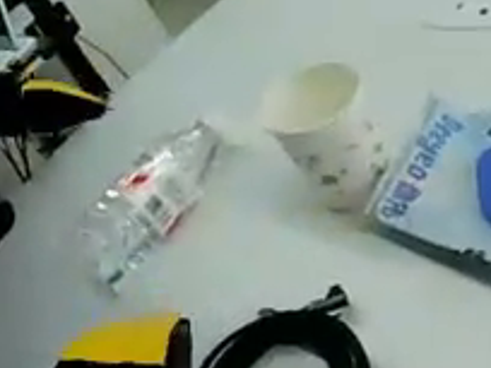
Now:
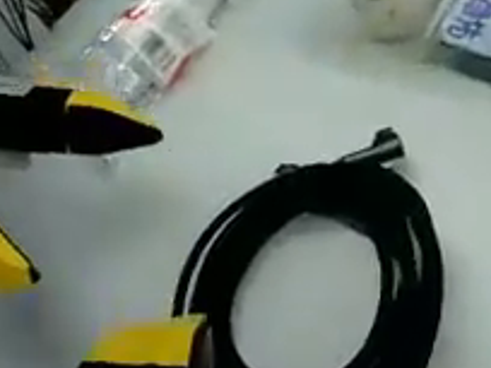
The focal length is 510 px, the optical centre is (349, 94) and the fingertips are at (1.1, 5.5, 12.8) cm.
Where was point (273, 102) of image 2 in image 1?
[252, 256]
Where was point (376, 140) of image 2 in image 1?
[329, 293]
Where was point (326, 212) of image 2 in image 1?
[294, 343]
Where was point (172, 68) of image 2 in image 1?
[169, 222]
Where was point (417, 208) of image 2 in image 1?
[356, 343]
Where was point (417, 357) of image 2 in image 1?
out of view
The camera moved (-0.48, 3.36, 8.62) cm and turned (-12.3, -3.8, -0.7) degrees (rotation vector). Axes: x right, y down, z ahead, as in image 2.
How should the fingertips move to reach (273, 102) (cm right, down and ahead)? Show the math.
In image 1: (252, 256)
Lens distortion: too large to triangulate
Depth ≈ 26.8 cm
Right of the camera = (x - centre x) * depth / focal length = (273 - 349) * 26.8 / 510 = -4.0 cm
Down from the camera = (y - centre y) * depth / focal length = (102 - 94) * 26.8 / 510 = 0.4 cm
From the fingertips = (right, down, depth) - fingertips = (-4.0, 0.4, 26.8) - (1.1, 5.5, 12.8) = (-5.1, -5.1, 14.0) cm
Is that point where the fingertips would close? no
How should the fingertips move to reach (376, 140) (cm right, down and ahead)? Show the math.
In image 1: (329, 293)
Lens distortion: too large to triangulate
Depth ≈ 20.3 cm
Right of the camera = (x - centre x) * depth / focal length = (376 - 349) * 20.3 / 510 = 1.1 cm
Down from the camera = (y - centre y) * depth / focal length = (140 - 94) * 20.3 / 510 = 1.8 cm
From the fingertips = (right, down, depth) - fingertips = (1.1, 1.8, 20.3) - (1.1, 5.5, 12.8) = (0.0, -3.7, 7.5) cm
Is that point where the fingertips would close? no
